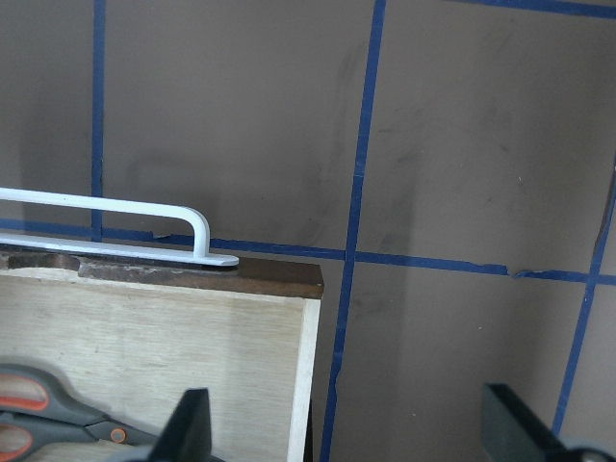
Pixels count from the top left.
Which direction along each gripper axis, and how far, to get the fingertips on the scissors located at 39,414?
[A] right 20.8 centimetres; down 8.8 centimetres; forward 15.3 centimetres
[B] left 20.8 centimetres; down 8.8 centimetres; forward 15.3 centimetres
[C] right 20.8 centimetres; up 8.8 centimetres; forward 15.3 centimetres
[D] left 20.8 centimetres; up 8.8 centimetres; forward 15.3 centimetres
B
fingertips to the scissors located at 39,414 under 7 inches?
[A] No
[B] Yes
A
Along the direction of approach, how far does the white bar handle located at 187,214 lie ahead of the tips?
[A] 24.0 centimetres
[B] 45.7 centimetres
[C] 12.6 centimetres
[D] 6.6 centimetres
C
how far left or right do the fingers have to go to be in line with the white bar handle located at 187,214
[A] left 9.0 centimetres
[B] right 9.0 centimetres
A
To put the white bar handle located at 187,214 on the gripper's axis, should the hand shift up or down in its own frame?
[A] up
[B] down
A
